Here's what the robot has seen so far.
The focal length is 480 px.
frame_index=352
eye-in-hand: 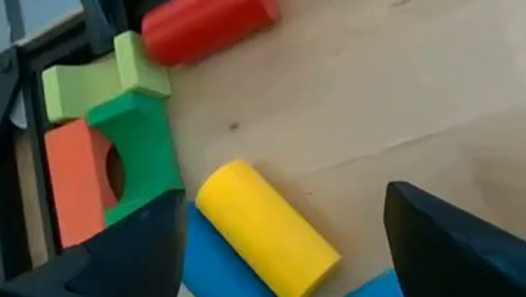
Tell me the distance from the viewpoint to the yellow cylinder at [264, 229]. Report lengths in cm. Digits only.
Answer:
20.0
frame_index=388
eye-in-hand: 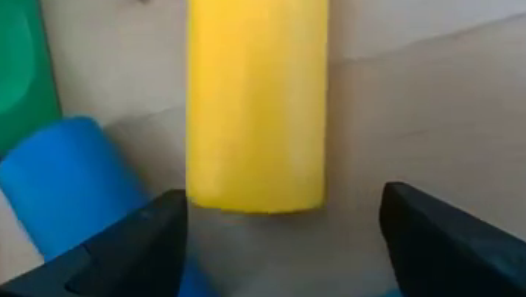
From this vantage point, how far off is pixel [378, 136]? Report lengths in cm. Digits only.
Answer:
11.6
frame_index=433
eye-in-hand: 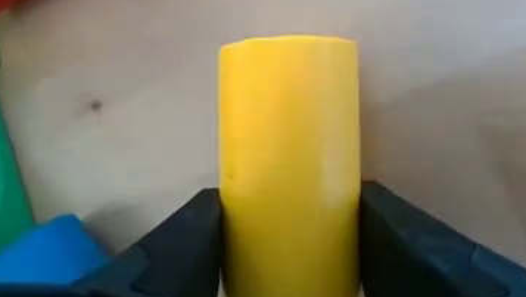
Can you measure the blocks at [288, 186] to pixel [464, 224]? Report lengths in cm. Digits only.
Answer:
4.9
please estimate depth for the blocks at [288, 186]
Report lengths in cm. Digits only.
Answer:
9.3
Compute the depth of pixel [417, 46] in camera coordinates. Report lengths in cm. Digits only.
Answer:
11.6
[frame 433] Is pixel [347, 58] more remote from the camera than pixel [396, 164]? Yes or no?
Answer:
no
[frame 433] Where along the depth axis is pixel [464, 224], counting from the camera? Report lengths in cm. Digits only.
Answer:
11.6
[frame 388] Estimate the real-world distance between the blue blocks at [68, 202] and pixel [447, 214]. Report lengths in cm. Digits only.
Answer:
8.0
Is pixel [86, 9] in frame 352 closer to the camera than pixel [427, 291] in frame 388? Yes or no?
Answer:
no
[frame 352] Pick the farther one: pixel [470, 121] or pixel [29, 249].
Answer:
pixel [29, 249]
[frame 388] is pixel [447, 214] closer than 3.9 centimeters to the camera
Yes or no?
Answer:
no
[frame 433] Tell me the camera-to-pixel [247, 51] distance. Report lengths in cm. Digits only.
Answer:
9.4
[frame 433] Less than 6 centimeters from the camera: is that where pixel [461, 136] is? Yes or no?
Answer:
no
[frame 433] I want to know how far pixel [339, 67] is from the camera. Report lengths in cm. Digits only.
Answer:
9.6
